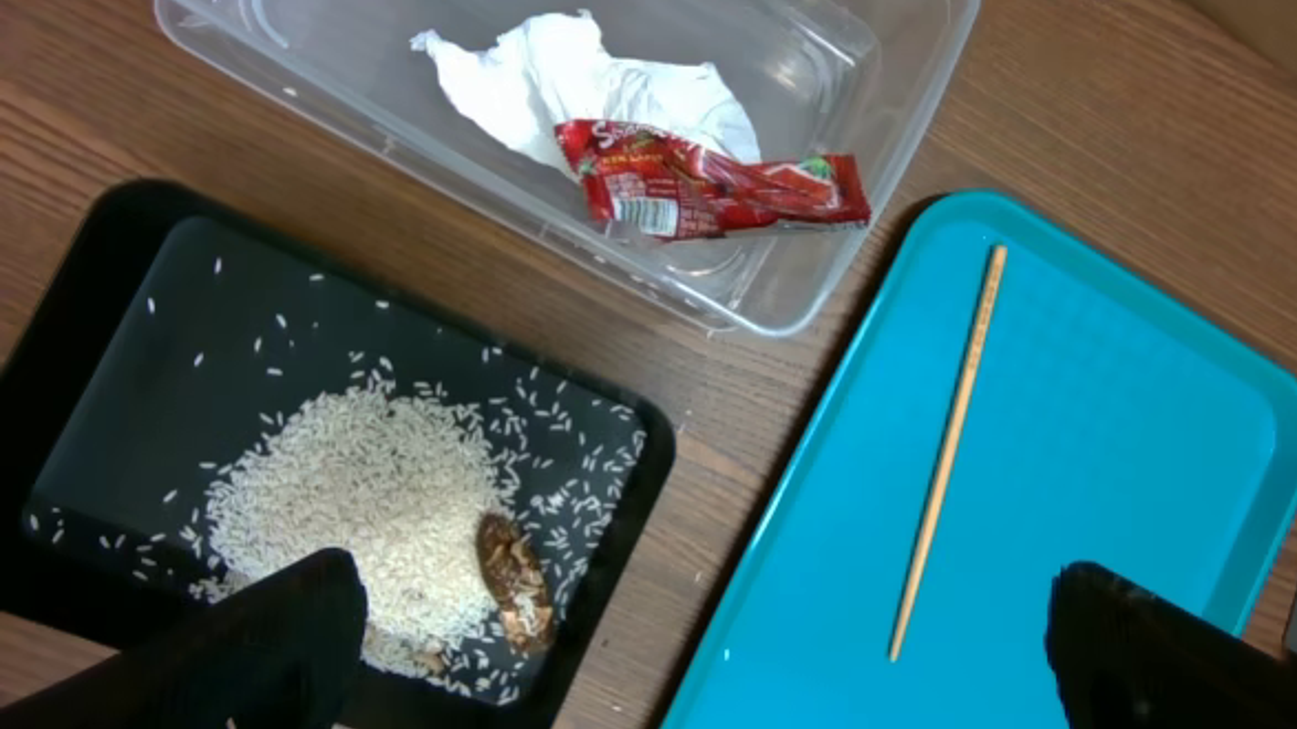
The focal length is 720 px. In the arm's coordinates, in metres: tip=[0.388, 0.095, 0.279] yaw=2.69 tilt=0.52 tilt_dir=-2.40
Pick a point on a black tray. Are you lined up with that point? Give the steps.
Black tray: pixel (116, 411)
Spot straight below the gripper: (594, 410)
Error right in the picture: about -0.219 m
Error up in the picture: about 0.000 m
Picture right, in the arm's axes = (cos(yaw), sin(yaw)) = (cos(2.69), sin(2.69)) = (-0.900, 0.436)
Picture up, in the arm's axes = (-sin(yaw), cos(yaw)) = (-0.436, -0.900)
Move = error right * picture right + error up * picture up = -0.219 * (-0.900, 0.436) + 0.000 * (-0.436, -0.900) = (0.197, -0.095) m
New position = tip + move = (0.388, 0.095) + (0.197, -0.095) = (0.585, 0.000) m
Distance to move = sqrt(0.197^2 + (-0.095)^2) = 0.219 m
Lined up (within 0.02 m)? 0.219 >= 0.02, so no
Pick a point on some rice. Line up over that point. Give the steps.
Rice: pixel (370, 480)
Spot straight below the gripper: (594, 410)
Error right in the picture: about -0.108 m
Error up in the picture: about -0.034 m
Picture right, in the arm's axes = (cos(yaw), sin(yaw)) = (cos(2.69), sin(2.69)) = (-0.900, 0.436)
Picture up, in the arm's axes = (-sin(yaw), cos(yaw)) = (-0.436, -0.900)
Move = error right * picture right + error up * picture up = -0.108 * (-0.900, 0.436) + (-0.034) * (-0.436, -0.900) = (0.112, -0.016) m
New position = tip + move = (0.388, 0.095) + (0.112, -0.016) = (0.500, 0.079) m
Distance to move = sqrt(0.112^2 + (-0.016)^2) = 0.113 m
Lined up before moving (within 0.02 m)? 0.113 >= 0.02, so no
